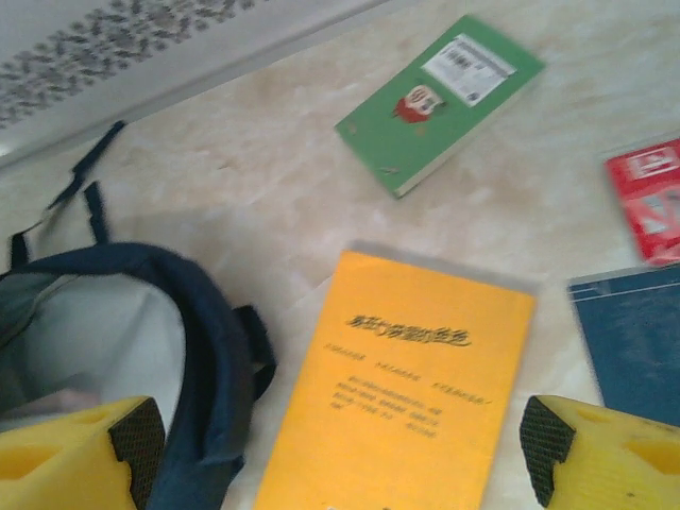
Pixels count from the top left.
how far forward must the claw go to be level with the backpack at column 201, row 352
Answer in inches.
That'd be 5.6 inches.
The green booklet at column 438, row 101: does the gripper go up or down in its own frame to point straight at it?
Shift up.
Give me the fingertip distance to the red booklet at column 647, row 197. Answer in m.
Estimated at 0.269 metres.
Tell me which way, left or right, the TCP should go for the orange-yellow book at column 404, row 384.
Confirmed: right.
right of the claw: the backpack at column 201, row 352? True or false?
false
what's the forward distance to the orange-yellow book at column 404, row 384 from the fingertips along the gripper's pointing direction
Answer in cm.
Approx. 14.6 centimetres.
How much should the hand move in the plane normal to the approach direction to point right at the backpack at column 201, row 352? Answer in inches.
Move the gripper 3.5 inches left and 3.7 inches down.
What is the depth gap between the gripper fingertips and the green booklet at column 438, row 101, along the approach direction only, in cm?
28.6 centimetres along the approach axis.
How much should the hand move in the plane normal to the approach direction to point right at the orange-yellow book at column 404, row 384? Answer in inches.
You'd move 1.7 inches right and 4.9 inches down.
